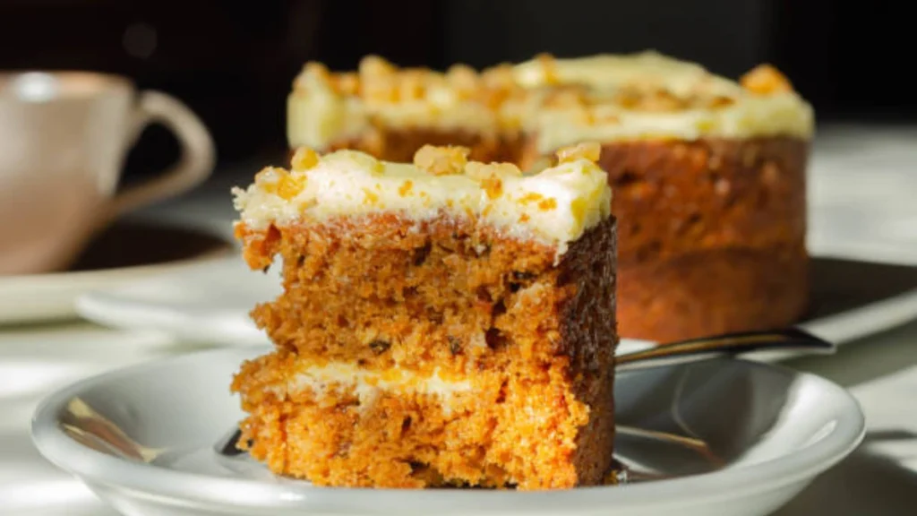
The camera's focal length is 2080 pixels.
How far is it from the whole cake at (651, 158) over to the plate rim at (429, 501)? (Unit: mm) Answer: 203 mm
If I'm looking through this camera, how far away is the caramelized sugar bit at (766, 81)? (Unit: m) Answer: 0.591 m
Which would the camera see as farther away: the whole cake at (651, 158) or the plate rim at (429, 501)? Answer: the whole cake
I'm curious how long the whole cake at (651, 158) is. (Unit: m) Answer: 0.141 m
